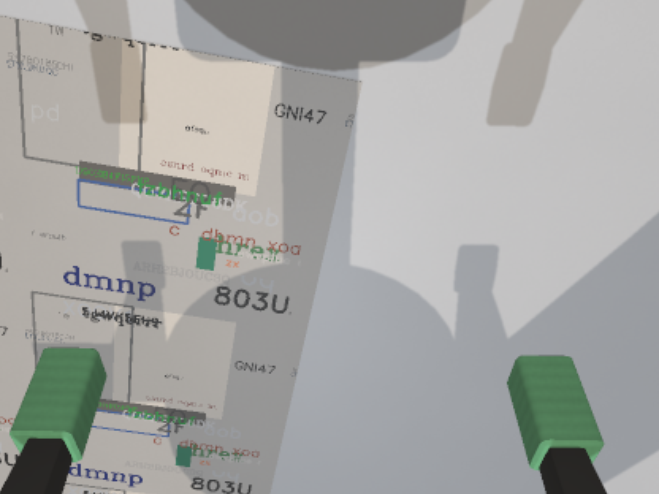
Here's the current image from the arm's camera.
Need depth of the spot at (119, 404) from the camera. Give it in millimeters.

Approx. 163 mm.

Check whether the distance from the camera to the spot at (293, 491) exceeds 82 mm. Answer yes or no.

Yes.

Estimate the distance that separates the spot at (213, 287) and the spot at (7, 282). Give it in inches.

Approx. 1.9 in.

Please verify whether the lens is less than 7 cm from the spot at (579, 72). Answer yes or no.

No.

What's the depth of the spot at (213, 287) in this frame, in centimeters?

Approx. 14.5 cm.

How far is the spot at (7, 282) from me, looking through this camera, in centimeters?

Approx. 14.3 cm.

